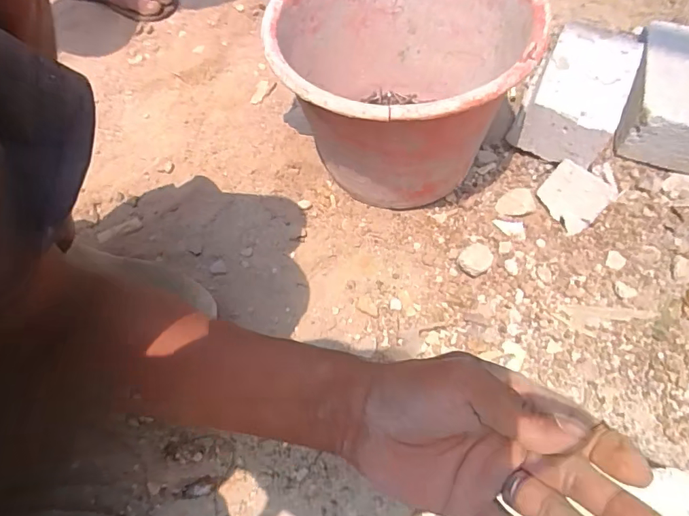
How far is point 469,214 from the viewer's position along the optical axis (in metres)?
0.574

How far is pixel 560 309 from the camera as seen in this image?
505 millimetres

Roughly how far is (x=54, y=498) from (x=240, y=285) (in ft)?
0.867

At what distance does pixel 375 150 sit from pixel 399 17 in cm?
23.2

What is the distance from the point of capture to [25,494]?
402 millimetres

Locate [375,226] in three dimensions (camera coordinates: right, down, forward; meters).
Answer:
(0.039, -0.040, 0.564)

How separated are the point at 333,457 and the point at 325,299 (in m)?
0.171

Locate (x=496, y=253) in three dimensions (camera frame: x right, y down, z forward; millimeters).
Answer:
(181, -5, 537)

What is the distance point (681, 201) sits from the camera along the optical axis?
1.857 feet

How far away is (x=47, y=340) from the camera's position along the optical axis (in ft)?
0.912

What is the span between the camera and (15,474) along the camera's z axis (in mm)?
403

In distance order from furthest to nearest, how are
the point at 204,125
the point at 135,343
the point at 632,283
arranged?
the point at 204,125 → the point at 632,283 → the point at 135,343

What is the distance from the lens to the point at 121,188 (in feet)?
2.002

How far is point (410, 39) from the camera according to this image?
600mm

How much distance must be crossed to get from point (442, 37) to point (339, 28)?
0.133 meters

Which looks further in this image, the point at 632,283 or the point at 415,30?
the point at 415,30

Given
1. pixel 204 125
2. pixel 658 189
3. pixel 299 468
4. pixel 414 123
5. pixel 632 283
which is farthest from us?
pixel 204 125

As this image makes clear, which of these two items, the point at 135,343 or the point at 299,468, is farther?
the point at 299,468

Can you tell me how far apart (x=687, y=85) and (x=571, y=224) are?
224 mm

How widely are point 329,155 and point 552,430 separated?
38.0 centimetres

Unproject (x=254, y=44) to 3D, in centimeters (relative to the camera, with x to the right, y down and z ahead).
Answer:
(-15.0, -35.6, 75.1)

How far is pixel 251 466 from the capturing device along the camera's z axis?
447 millimetres

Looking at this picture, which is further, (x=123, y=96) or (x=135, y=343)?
(x=123, y=96)
